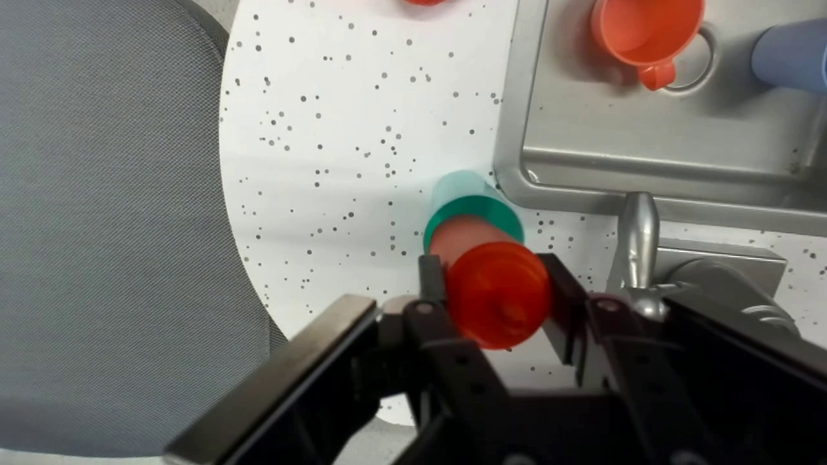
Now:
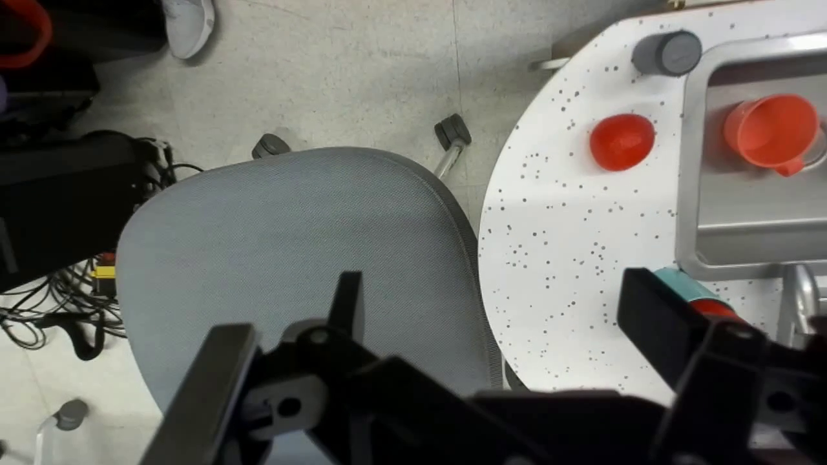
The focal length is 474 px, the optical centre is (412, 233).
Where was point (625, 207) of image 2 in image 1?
[433, 78]
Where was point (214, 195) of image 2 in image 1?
out of view
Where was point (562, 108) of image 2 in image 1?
out of view
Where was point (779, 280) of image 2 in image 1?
[616, 219]
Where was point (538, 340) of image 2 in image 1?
[299, 264]
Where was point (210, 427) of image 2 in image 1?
on the gripper
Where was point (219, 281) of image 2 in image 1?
out of view
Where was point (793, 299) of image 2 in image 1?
[626, 241]
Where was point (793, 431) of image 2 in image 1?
on the gripper
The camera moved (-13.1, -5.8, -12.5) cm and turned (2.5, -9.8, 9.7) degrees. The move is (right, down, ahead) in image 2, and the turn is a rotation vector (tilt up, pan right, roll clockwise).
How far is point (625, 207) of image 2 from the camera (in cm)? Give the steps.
Same point in image 1: (433, 78)
Lens distortion: small
Corrected for the turn = (433, 78) rotated by (-2.5, 9.8, -9.7) degrees = (489, 90)
Parallax in x = 489 − 625 = -136 px
Pixels from centre = 489 − 412 = 77 px
Depth = (focal length × move right − pixels from centre × move ahead) / parallax = (474 × (-13.1) − 77 × (-12.5)) / (-136) = (-6209.4 − (-962.5)) / (-136) = -5246.9 / (-136) = 38.6 cm
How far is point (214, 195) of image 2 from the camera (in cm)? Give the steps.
Same point in image 1: out of view, so can't triangulate
Estimated depth ≈ 55.2 cm
